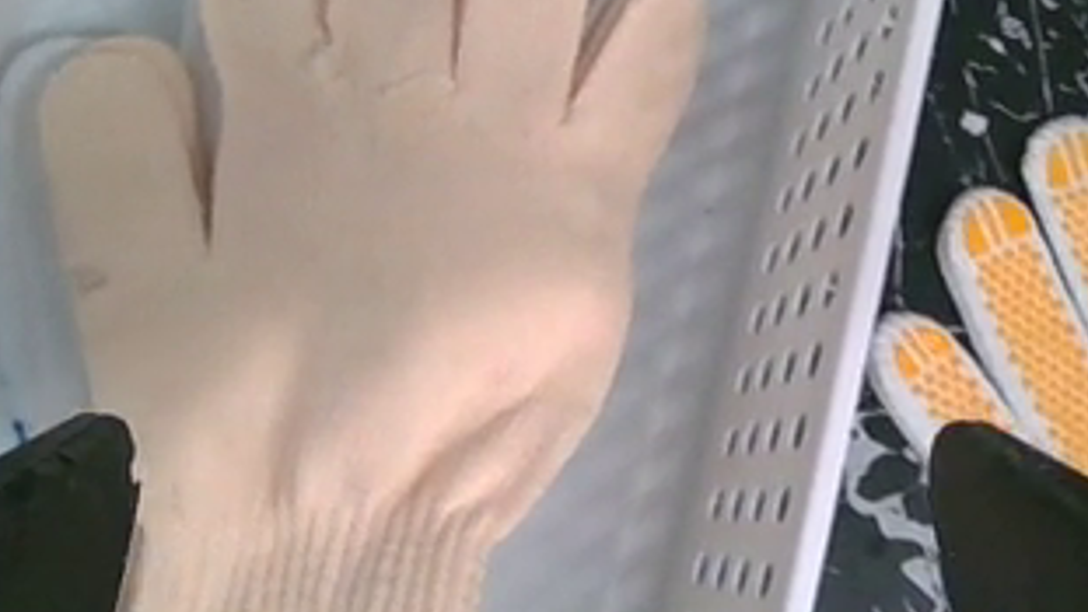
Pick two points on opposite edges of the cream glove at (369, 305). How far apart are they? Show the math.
Real span ≈ 13.0 cm
Opposite edges: (52, 221), (614, 370)
Apparent span = √((614 − 52)² + (370 − 221)²) = 581 px
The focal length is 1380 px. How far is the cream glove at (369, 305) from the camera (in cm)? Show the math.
Depth = focal length × real span / apparent span = 1380 × 13.0 / 581 = 30.9 cm
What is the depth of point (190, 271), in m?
0.304
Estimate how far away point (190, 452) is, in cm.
29.4
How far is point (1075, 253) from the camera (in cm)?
35.5
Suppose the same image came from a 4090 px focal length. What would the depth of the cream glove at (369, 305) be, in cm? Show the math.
Depth = focal length × real span / apparent span = 4090 × 13.0 / 581 = 91.5 cm
